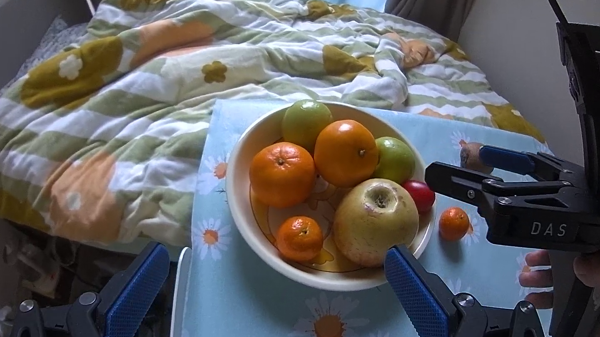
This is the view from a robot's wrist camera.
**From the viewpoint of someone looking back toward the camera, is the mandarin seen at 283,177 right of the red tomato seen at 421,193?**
yes

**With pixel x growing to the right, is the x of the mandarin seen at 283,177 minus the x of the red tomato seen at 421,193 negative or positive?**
negative

